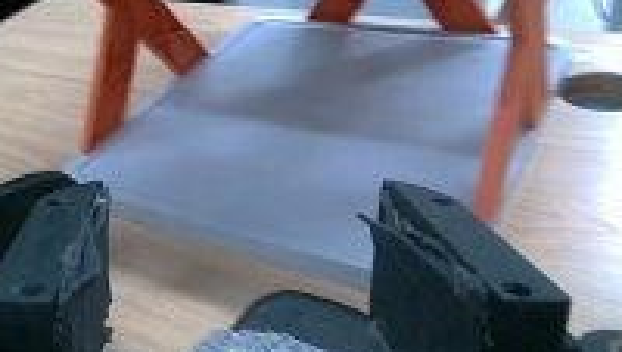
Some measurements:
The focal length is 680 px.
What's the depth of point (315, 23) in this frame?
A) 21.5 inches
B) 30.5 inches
A) 21.5 inches
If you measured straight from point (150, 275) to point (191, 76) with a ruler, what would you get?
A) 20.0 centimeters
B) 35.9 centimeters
A) 20.0 centimeters
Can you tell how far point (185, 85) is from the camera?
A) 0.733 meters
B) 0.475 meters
B) 0.475 meters
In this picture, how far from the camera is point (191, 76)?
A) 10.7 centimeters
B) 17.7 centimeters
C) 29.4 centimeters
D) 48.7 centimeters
D) 48.7 centimeters
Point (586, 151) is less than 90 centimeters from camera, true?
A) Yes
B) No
A) Yes
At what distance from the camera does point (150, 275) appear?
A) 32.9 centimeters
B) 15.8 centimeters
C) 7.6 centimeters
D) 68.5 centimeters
A) 32.9 centimeters
